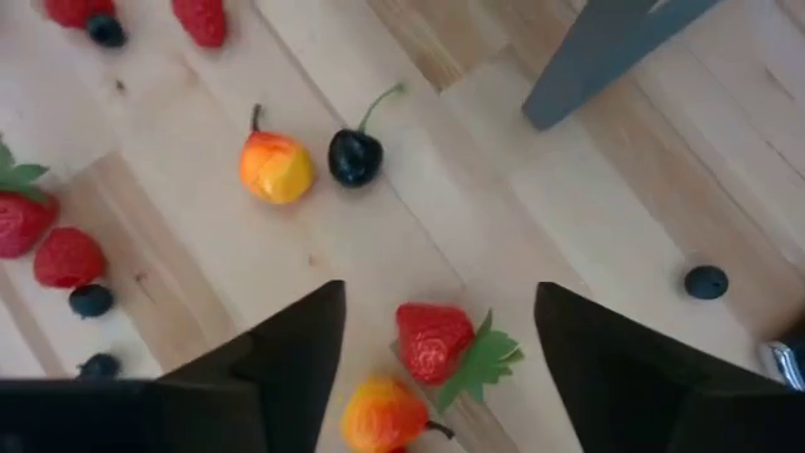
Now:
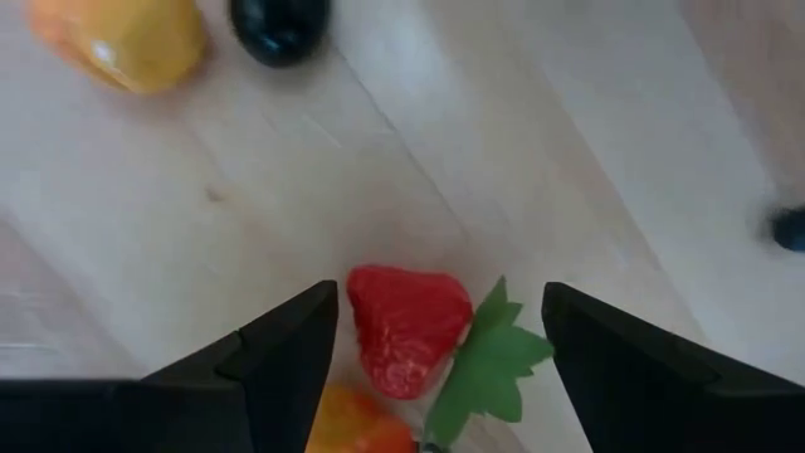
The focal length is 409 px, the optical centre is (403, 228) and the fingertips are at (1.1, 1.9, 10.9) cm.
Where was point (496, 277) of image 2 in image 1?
[485, 309]
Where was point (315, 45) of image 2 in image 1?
[373, 176]
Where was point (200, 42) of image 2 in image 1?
[312, 176]
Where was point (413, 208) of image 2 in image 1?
[430, 269]
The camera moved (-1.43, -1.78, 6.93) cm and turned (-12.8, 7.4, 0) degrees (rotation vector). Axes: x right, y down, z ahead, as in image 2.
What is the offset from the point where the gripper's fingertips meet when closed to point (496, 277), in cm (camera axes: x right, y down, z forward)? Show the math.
Same point in image 1: (485, 309)
Lens distortion: small
Corrected for the turn = (485, 309) rotated by (12.8, -7.4, 0) degrees = (430, 216)
Shift in x = 430 - 496 = -66 px
Pixels from centre = 430 - 403 = 27 px
Depth = (focal length × move right - pixels from centre × move ahead) / shift = (409 × (-1.43) - 27 × 6.93) / (-66) = (-584.87 - 187.11) / (-66) = -771.98 / (-66) = 11.7 cm
Right of the camera = (x - centre x) × depth / focal length = (496 - 403) × 11.7 / 409 = 2.7 cm
Down from the camera = (y - centre y) × depth / focal length = (277 - 228) × 11.7 / 409 = 1.4 cm
From the fingertips = (right, down, depth) - fingertips = (2.7, 1.4, 11.7) - (1.1, 1.9, 10.9) = (1.6, -0.5, 0.8) cm
Between the fingers? maybe
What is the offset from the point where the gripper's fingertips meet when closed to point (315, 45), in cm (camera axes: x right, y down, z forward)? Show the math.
Same point in image 1: (373, 176)
Lens distortion: small
Corrected for the turn = (373, 176) rotated by (12.8, -7.4, 0) degrees = (316, 77)
Shift in y = 77 - 45 = 32 px
Pixels from centre = 77 - 228 = -151 px
Depth = (focal length × move down - pixels from centre × move ahead) / shift = (409 × (-1.78) - (-151) × 6.93) / 32 = (-728.02 - (-1046.43)) / 32 = 318.41 / 32 = 10.0 cm
Right of the camera = (x - centre x) × depth / focal length = (315 - 403) × 10.0 / 409 = -2.2 cm
Down from the camera = (y - centre y) × depth / focal length = (45 - 228) × 10.0 / 409 = -4.5 cm
From the fingertips = (right, down, depth) - fingertips = (-2.2, -4.5, 10.0) - (1.1, 1.9, 10.9) = (-3.3, -6.4, -0.9) cm
Between the fingers? no
